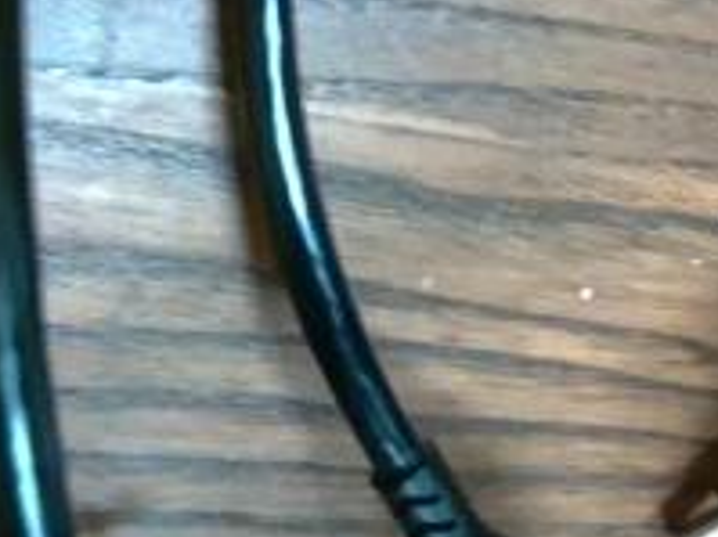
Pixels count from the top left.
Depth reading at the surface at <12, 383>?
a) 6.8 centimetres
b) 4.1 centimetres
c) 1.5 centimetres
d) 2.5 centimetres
a
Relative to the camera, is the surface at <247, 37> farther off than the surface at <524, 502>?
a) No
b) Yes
a
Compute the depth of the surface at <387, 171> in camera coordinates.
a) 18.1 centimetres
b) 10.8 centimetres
b
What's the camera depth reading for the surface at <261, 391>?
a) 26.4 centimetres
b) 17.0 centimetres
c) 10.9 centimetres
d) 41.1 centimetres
c
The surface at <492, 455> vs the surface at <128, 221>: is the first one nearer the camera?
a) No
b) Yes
a
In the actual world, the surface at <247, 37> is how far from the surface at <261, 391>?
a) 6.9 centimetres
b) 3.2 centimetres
b
